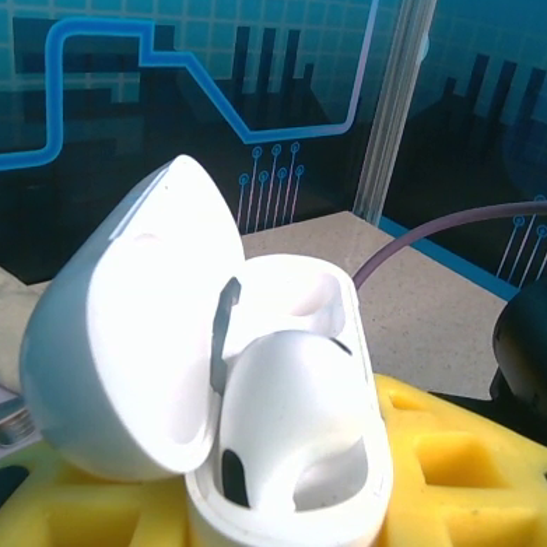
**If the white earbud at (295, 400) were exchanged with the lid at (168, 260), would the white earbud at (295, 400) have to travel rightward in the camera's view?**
No

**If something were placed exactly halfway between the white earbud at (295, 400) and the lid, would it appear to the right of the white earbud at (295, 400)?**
No

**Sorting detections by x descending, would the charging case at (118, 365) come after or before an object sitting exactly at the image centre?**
After

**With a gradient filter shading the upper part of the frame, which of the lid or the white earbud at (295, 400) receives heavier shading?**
The lid

